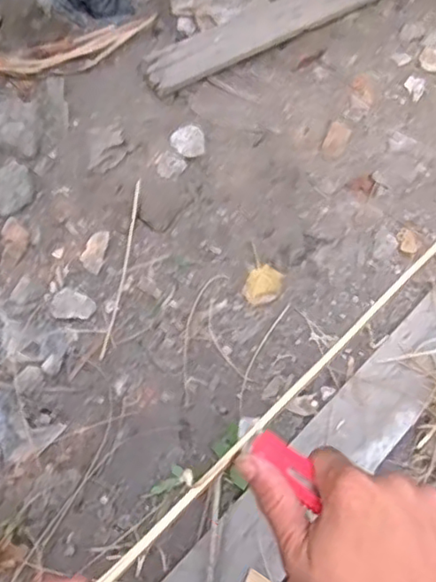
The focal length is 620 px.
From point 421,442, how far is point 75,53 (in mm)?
946

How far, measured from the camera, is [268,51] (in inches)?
46.99

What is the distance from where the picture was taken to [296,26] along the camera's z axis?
1.201 meters

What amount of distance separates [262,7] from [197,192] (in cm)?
40.9

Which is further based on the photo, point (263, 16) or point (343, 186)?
point (263, 16)

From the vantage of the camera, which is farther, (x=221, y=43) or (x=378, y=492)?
(x=221, y=43)

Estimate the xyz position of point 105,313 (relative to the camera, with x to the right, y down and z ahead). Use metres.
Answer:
(-0.181, 0.037, 0.991)

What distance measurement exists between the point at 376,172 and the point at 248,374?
0.434 meters

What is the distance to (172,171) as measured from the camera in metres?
1.088

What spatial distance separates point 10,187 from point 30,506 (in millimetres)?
528

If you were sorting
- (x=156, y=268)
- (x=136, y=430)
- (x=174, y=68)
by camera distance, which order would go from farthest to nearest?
1. (x=174, y=68)
2. (x=156, y=268)
3. (x=136, y=430)

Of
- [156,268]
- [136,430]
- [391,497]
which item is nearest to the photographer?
[391,497]

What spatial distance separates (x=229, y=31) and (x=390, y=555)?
108.7 cm

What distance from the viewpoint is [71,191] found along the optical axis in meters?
1.082

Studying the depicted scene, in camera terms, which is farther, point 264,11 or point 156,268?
point 264,11

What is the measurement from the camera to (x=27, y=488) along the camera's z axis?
0.829 m

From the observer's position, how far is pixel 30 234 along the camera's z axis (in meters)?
1.050

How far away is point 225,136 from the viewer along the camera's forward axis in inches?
43.90

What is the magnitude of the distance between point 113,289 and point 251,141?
1.198ft

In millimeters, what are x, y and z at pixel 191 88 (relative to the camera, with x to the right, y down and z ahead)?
(-49, -372, 1152)

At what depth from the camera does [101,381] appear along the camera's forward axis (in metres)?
0.929

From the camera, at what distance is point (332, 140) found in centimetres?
111.2

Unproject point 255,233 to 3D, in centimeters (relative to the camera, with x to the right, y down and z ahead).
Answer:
(6.3, -9.6, 104.9)
